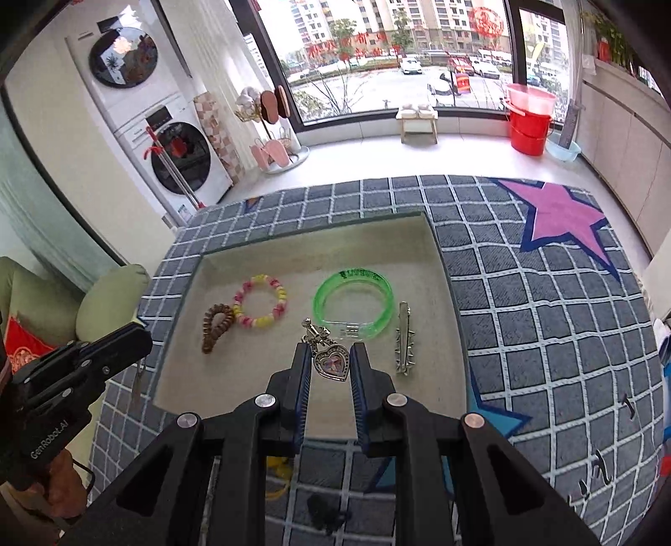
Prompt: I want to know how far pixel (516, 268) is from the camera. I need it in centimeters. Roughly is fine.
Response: Roughly 22 cm.

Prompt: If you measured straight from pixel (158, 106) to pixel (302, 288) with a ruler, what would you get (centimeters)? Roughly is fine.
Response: Just about 164 cm.

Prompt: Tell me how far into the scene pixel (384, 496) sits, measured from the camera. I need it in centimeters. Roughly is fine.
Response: Pixel (384, 496) sits about 14 cm away.

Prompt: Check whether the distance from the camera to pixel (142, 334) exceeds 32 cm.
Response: No.

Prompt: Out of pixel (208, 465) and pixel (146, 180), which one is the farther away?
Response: Pixel (146, 180) is more distant.

